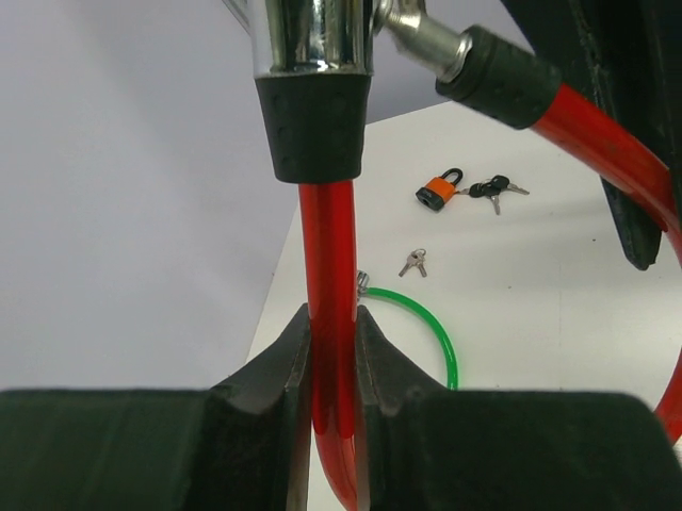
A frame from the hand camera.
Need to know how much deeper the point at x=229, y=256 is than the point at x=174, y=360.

3.6 inches.

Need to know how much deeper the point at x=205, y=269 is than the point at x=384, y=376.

21.0 inches.

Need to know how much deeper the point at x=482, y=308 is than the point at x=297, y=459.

16.9 inches.

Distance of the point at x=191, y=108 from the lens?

24.2 inches.

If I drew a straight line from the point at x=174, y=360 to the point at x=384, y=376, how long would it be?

21.7 inches.

